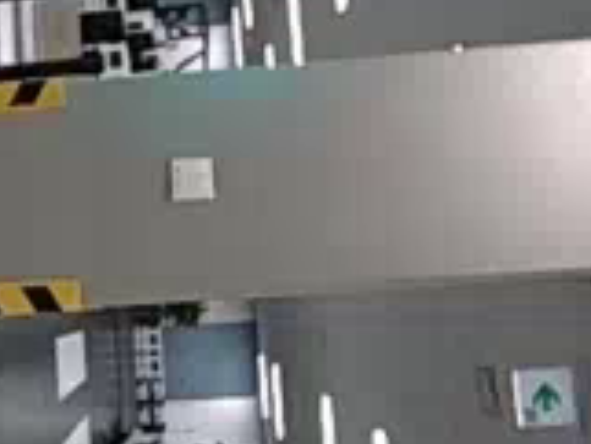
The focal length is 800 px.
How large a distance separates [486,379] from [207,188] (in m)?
2.206

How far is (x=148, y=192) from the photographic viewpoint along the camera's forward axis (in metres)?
2.290

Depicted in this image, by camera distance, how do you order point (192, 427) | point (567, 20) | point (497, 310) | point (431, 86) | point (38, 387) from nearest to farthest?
point (431, 86) → point (567, 20) → point (497, 310) → point (38, 387) → point (192, 427)

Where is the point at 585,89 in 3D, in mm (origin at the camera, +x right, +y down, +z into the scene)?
(792, -372, 2493)

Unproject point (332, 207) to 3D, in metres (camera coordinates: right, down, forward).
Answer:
(0.092, -0.041, 2.353)

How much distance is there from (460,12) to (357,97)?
2.013 m

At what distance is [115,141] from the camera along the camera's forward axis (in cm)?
229.9

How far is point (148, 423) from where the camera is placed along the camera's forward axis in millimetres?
7759

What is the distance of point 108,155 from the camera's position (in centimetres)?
229.0

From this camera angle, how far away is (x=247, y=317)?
8144 mm

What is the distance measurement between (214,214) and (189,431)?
5947mm

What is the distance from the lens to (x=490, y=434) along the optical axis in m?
4.107

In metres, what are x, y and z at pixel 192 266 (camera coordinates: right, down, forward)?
(-0.298, 0.127, 2.279)

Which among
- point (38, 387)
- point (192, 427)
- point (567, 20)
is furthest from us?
point (192, 427)

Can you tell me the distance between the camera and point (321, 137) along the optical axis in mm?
2379

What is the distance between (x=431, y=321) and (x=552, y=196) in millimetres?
2373

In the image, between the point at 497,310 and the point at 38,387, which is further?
the point at 38,387

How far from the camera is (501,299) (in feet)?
12.891

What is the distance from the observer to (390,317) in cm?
539.9

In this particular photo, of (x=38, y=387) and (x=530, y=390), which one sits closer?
(x=530, y=390)

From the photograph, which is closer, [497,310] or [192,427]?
[497,310]

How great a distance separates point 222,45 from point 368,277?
5.857 m

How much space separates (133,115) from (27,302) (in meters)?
0.635
